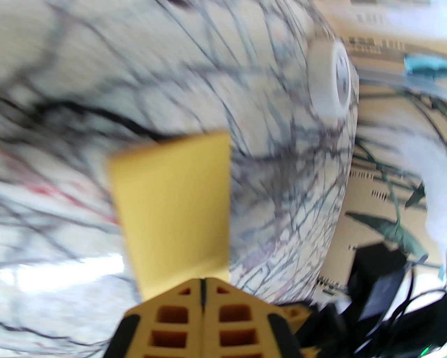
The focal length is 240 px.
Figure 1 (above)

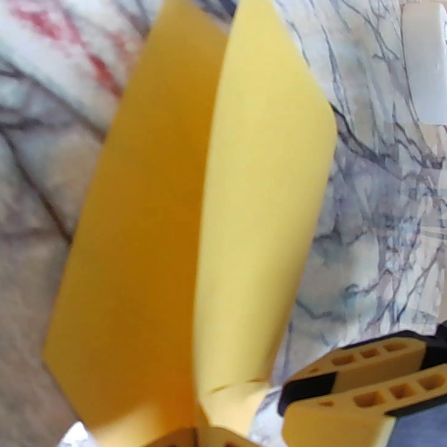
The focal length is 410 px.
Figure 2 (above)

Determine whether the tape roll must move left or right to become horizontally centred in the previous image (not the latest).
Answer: left
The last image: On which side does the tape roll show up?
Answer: right
